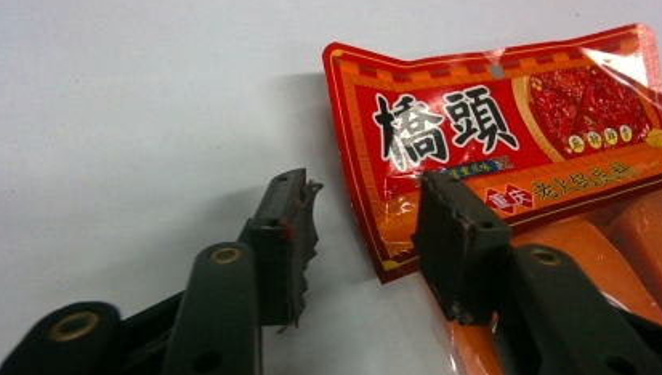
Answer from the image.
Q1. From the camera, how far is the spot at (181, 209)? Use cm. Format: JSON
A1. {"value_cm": 11.8}

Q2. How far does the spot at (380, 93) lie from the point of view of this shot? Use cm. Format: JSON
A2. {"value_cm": 14.3}

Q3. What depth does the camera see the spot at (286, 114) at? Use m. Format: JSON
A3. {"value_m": 0.144}

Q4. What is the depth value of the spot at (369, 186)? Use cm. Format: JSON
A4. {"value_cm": 12.8}

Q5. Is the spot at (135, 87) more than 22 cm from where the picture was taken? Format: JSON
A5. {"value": false}

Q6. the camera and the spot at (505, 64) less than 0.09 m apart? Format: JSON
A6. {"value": false}

